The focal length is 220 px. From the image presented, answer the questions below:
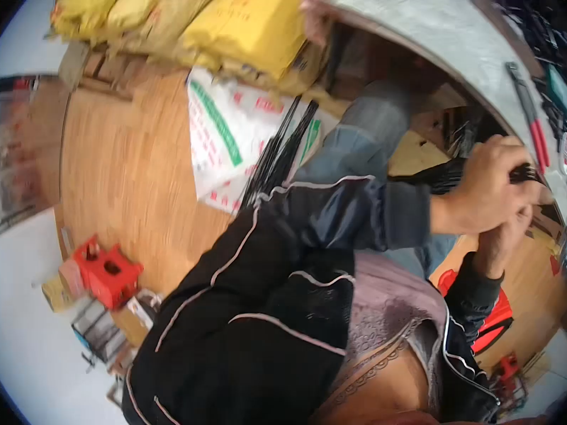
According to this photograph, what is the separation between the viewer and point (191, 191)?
116.1 centimetres

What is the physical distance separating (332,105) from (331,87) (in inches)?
3.59

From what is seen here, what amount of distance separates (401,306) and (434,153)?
3.375 ft

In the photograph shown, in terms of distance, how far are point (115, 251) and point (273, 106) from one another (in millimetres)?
1713

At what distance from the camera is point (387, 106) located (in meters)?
0.346

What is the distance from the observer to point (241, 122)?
37.99 inches

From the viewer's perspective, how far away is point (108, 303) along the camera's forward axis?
3.884 feet

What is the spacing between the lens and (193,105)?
96.7 centimetres

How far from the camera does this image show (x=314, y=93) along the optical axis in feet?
2.902

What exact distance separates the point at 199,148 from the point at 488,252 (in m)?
1.161

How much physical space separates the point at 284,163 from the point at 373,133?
65.0cm

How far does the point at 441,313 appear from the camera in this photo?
0.185m

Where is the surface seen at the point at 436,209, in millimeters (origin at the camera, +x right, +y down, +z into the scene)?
(139, -3, 164)

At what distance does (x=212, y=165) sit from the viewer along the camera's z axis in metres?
1.055

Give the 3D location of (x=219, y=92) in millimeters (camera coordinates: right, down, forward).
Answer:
(-314, -584, 914)

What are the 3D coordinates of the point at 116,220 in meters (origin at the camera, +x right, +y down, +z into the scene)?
(-1.371, 0.068, 1.397)

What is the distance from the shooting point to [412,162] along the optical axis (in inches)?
35.41
